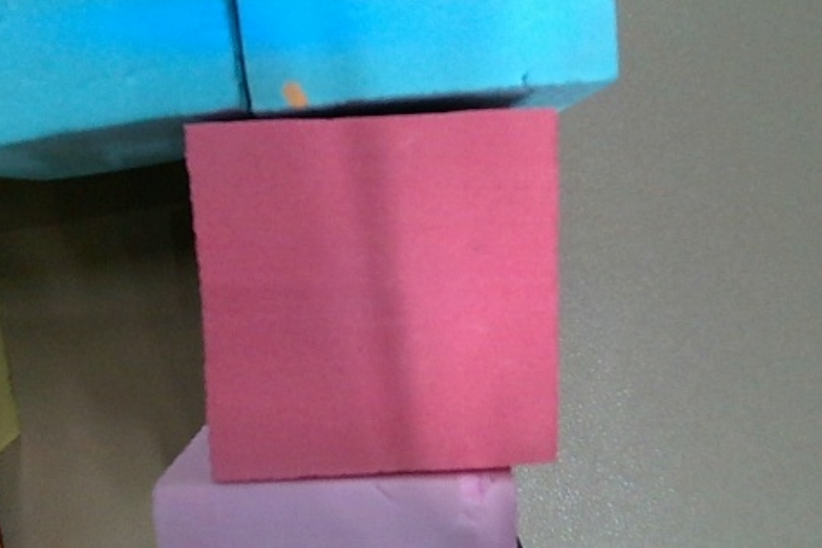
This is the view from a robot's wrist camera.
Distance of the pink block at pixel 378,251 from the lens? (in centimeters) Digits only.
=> 10.9
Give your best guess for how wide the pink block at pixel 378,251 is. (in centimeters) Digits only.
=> 5.8
